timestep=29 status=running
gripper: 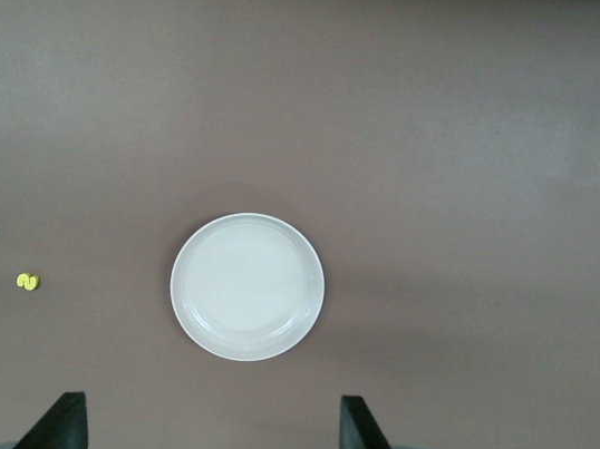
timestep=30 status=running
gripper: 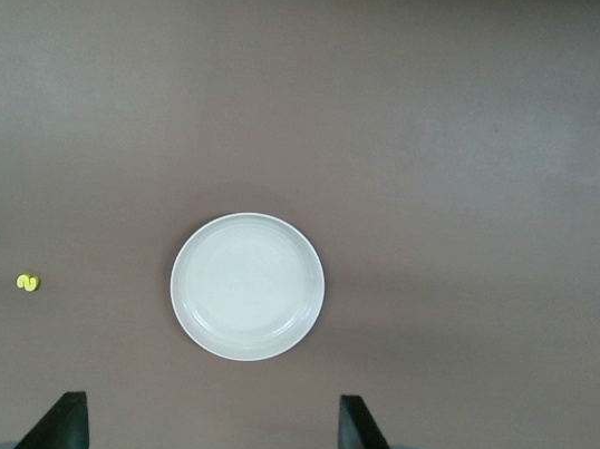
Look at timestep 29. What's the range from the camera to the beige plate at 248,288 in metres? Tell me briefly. 0.575 m from the camera.
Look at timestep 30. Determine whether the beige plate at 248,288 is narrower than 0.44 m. Yes.
